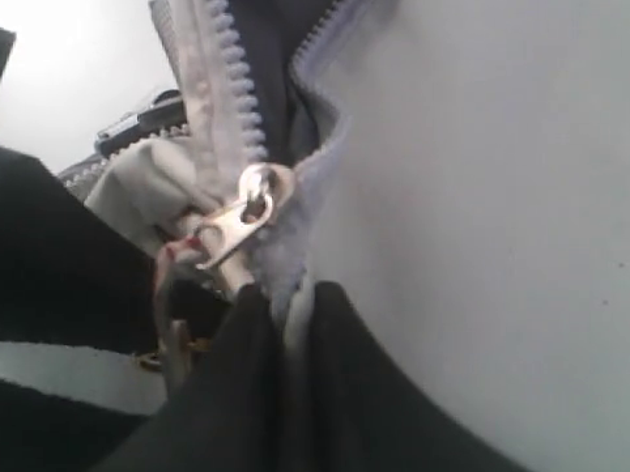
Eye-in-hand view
Do you think the spot at pixel 367,404 or the spot at pixel 530,456 is closer to the camera? Answer in JSON. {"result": "spot at pixel 367,404"}
What is the distance between the camera and the spot at pixel 621,358 in centimeters? No need to be exact. Answer in JSON. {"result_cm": 24}
The spot at pixel 71,379 is how far from the spot at pixel 367,404 in centimeters? No need to be exact. Answer in JSON. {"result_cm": 21}
From this vantage point, how far off is the spot at pixel 417,420 in centimeters? No need to be exact. Answer in JSON. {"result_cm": 8}
Which one's further back, the spot at pixel 1,88 or the spot at pixel 584,408? Answer in JSON. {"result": "spot at pixel 1,88"}
What distance separates the spot at pixel 71,379 from the camera in centimeters? No need to be exact. Answer in JSON. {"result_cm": 26}
Measure how far the spot at pixel 417,420 and the spot at pixel 584,408 are from each other. I need it in centimeters. No need to be exact. Answer in JSON. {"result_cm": 18}
